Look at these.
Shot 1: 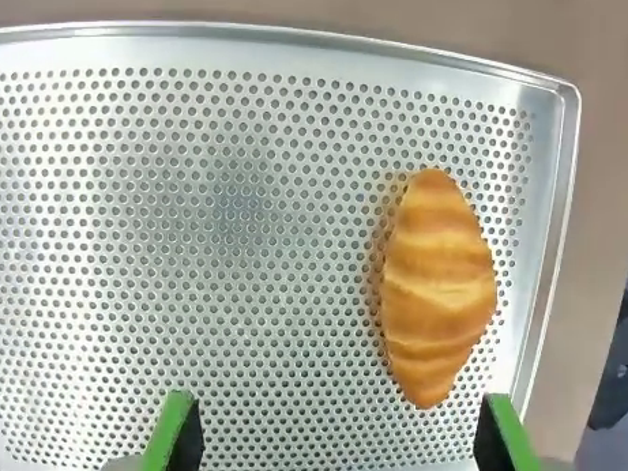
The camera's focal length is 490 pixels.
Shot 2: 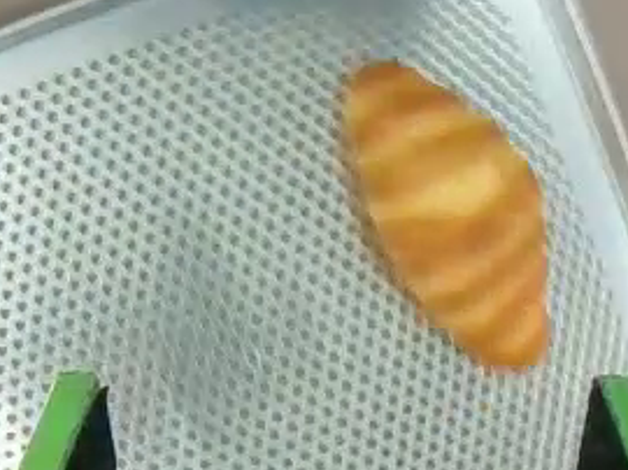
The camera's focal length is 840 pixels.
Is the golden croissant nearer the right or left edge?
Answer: right
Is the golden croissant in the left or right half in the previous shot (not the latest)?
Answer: right
